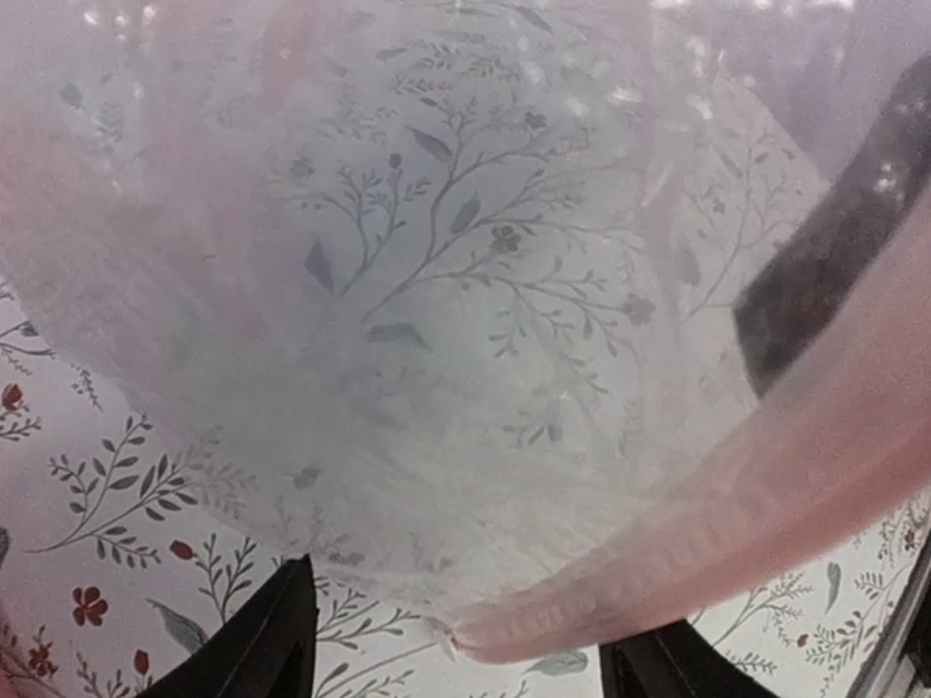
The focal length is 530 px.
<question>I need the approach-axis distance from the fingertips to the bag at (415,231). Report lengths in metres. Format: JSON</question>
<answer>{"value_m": 0.14}</answer>
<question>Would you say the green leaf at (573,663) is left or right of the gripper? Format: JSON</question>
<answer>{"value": "right"}</answer>
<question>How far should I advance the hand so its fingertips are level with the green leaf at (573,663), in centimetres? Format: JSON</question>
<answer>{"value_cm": 4}</answer>
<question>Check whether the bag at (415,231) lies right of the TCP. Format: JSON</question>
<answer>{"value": false}</answer>
